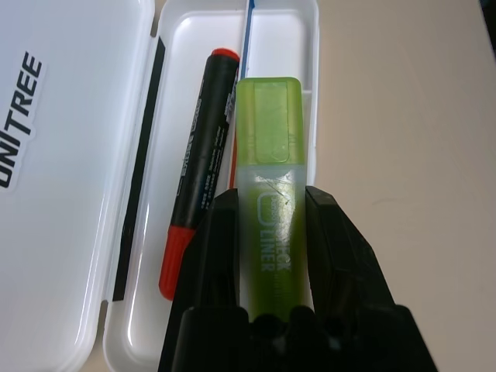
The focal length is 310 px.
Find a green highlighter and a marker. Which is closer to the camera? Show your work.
Green highlighter: at (271, 193), depth ≈ 10.4 cm
Marker: at (198, 170), depth ≈ 14.4 cm
Depths: 10.4 < 14.4
Answer: green highlighter
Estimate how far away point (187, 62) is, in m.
0.17
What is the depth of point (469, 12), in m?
0.17
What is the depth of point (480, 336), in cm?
12.8
